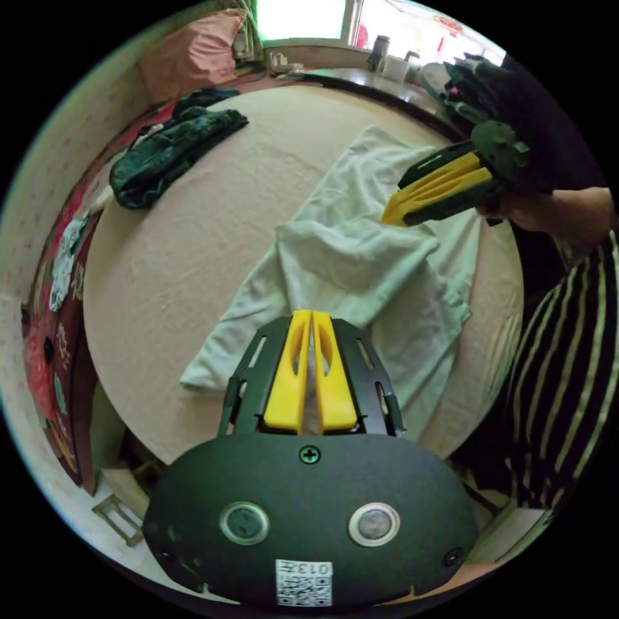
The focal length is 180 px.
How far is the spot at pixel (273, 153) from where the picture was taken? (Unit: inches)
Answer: 8.0 inches.
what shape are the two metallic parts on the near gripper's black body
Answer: round
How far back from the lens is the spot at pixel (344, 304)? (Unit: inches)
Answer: 6.8 inches.
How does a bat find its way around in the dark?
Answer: Most bats use echolocation, making calls and listening for the echoes.
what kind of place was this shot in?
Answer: It looks like a room inside a home, with a bright window at the back.
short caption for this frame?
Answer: Two yellow-tipped grippers handling pale cloth
